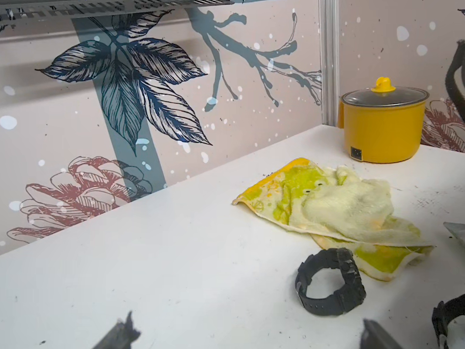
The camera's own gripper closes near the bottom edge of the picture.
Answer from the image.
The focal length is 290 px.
[request] Am I to the right of the cloth located at (330, 204), meaning I should slide left?
[reply] nope
[request] Give the along-axis distance from the fingertip plane to the cloth located at (330, 204). Answer in inches.
[reply] 13.8
